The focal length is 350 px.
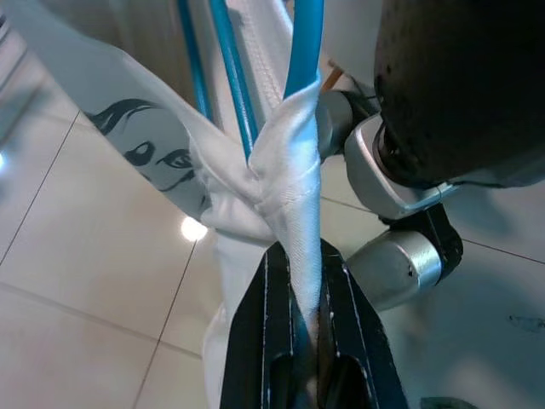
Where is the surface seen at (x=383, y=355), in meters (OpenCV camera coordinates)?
(0.020, 0.029, 0.064)

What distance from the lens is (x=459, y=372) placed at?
89.3 cm

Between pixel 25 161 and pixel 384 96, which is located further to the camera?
pixel 25 161

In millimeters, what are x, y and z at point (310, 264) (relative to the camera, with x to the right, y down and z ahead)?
(8, 14, 77)

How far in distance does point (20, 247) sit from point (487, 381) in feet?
4.236

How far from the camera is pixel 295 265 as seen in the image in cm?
7.8

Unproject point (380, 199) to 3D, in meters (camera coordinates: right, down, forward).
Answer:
(0.120, -0.003, 0.394)

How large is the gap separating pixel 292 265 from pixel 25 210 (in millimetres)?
1116

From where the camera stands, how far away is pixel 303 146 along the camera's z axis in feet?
0.256

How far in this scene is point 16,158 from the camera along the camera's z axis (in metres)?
0.992

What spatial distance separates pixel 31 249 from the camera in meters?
0.918

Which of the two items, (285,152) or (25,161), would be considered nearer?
(285,152)

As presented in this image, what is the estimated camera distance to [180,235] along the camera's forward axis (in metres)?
0.957

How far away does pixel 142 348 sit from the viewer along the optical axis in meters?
0.872

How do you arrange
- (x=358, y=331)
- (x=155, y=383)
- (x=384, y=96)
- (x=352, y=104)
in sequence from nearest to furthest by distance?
(x=358, y=331) < (x=384, y=96) < (x=352, y=104) < (x=155, y=383)

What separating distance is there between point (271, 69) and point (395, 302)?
39.3 centimetres

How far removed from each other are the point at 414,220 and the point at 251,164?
1.179 feet

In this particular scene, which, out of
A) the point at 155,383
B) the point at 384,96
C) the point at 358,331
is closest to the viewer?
the point at 358,331

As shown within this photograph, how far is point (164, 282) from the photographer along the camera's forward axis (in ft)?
3.016

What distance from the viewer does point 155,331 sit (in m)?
0.884

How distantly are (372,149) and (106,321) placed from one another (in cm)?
82.2

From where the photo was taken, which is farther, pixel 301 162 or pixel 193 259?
pixel 193 259
